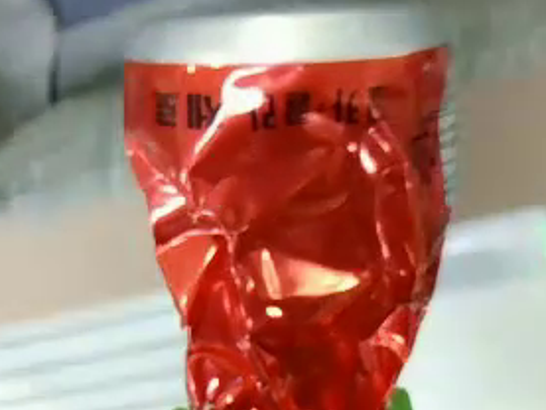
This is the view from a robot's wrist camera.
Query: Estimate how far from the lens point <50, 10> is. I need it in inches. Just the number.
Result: 9.7
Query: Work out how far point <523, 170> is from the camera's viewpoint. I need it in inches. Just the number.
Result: 11.4
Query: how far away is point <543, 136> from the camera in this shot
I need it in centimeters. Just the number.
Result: 28.1
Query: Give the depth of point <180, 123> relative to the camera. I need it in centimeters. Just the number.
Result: 10.6
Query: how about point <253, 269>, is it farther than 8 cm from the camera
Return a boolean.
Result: true
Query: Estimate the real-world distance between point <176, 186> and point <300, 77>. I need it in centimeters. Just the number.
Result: 2.5
